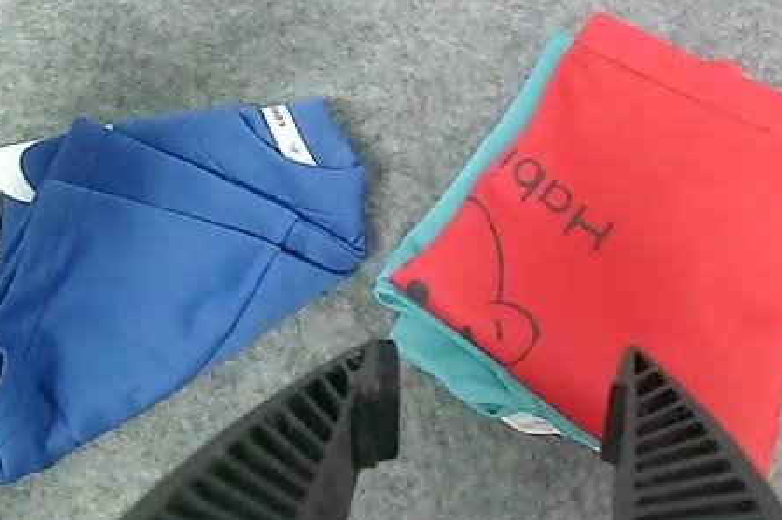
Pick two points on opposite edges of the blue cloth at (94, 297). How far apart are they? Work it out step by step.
Physical size ≈ 12.3 cm
Endpoints: (23, 143), (145, 408)
Size in pixels = √((145 − 23)² + (408 − 143)²) = 292 px
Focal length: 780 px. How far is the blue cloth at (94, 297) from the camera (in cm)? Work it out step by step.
Depth = focal length × physical size ÷ size in pixels = 780 × 12.3 ÷ 292 = 32.9 cm
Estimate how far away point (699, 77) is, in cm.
33.7
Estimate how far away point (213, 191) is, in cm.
33.1
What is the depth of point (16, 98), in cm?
35.0
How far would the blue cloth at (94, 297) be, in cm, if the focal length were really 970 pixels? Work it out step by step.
Depth = focal length × physical size ÷ size in pixels = 970 × 12.3 ÷ 292 = 40.9 cm
